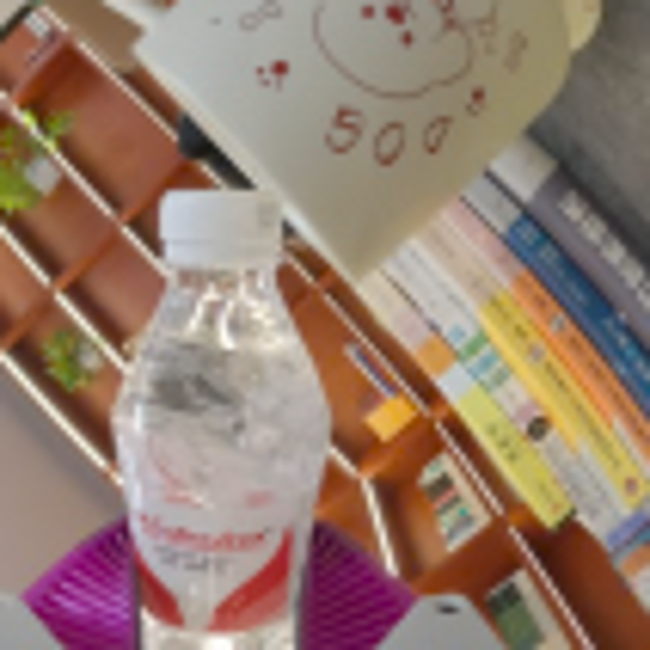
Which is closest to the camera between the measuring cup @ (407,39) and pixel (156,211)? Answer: the measuring cup @ (407,39)
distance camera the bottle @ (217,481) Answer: around 103 millimeters
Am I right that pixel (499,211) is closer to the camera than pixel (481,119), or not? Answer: no
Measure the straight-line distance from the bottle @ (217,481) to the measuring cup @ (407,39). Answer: around 96 millimeters
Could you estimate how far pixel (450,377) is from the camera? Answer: around 315 millimeters
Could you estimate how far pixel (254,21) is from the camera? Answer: around 95 millimeters
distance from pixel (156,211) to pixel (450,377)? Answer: around 2164 millimeters
